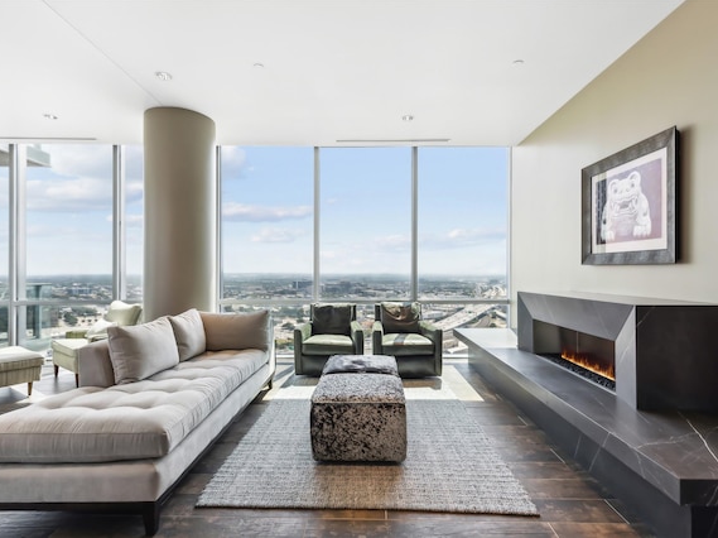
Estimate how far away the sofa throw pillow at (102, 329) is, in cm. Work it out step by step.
Edges: (85, 336), (117, 323)
True span ≈ 41.0 cm
Span in the image = √((117 - 85)² + (336 - 323)²) = 35 px
Focal length ≈ 360 px
Distance from the camera = focal length × true span / span in the image = 360 × 41.0 / 35 = 421.7 cm
